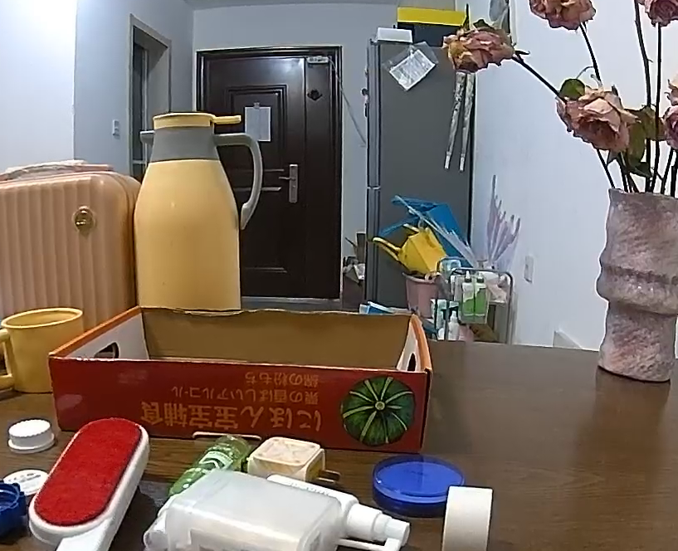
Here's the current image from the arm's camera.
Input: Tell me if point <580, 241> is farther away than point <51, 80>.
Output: No.
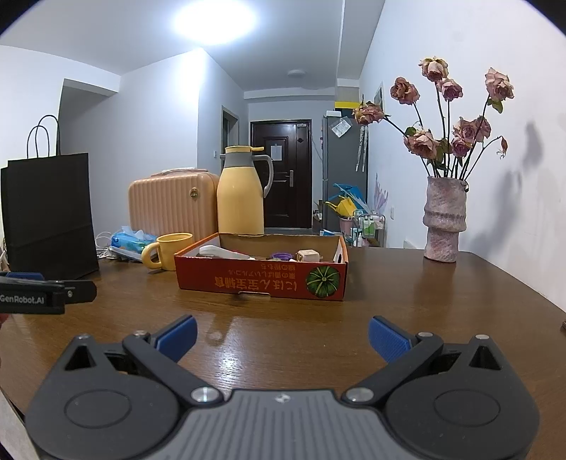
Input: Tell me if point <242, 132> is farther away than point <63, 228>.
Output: Yes.
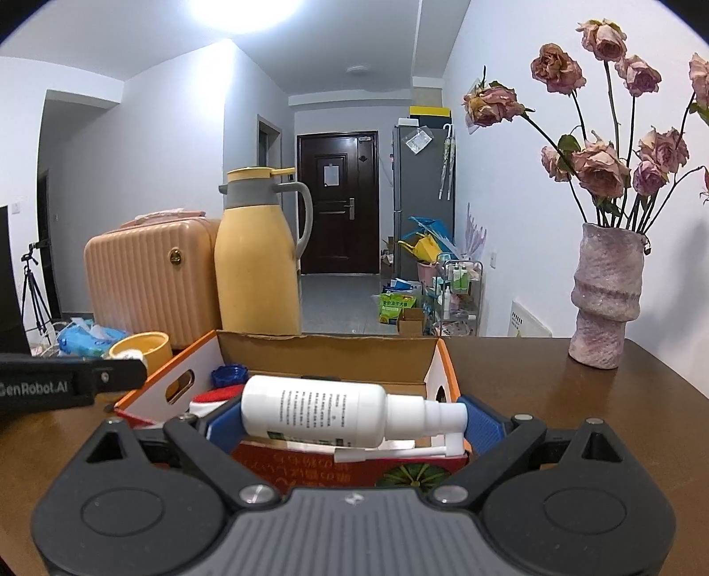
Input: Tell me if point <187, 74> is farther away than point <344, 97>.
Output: No.
